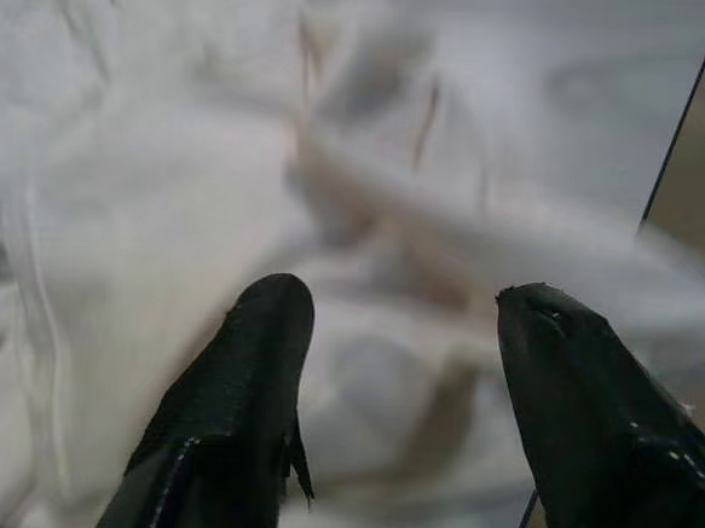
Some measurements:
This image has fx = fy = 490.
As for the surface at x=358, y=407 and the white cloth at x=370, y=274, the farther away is the white cloth at x=370, y=274.
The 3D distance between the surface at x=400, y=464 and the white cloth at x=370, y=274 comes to 5 centimeters.
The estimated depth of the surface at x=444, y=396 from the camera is 13 centimeters.
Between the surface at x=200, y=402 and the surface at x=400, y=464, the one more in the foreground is the surface at x=200, y=402.
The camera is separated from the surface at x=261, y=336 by 7 centimeters.
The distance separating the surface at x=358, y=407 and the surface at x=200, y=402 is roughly 7 centimeters.
